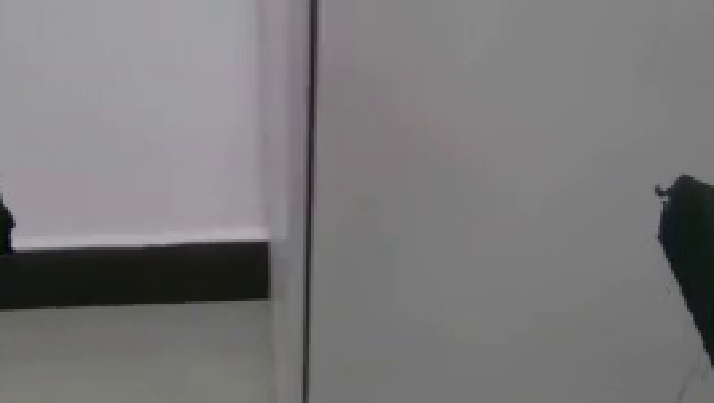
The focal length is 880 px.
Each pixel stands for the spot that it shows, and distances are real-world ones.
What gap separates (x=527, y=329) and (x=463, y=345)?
31mm

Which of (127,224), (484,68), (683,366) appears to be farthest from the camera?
(127,224)

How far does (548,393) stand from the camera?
461 millimetres

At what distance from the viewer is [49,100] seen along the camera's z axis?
1.797ft

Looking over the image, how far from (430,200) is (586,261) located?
0.284ft

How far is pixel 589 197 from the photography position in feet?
1.231

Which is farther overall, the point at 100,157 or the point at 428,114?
the point at 100,157

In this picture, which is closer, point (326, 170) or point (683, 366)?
point (326, 170)

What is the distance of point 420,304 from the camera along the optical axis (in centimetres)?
40.0

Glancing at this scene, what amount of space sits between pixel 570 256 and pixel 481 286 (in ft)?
0.133

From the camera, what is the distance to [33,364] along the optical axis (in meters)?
0.605

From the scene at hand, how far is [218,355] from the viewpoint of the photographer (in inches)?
24.54

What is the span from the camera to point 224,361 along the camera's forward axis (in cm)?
62.0

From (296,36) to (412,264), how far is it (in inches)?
4.83

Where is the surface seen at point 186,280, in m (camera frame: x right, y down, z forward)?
(-0.128, 0.059, 0.640)

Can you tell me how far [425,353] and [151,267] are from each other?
0.908ft

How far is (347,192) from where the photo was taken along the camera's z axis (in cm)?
35.0

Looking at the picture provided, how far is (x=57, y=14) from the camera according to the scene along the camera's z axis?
0.515 metres

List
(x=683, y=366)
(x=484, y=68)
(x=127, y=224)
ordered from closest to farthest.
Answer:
(x=484, y=68), (x=683, y=366), (x=127, y=224)

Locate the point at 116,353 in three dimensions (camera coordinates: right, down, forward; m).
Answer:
(-0.174, 0.110, 0.615)

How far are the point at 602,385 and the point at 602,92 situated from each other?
18.6cm

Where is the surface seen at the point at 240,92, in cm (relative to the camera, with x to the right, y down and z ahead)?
(-7.7, -7.0, 56.4)

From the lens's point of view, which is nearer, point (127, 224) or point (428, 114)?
point (428, 114)
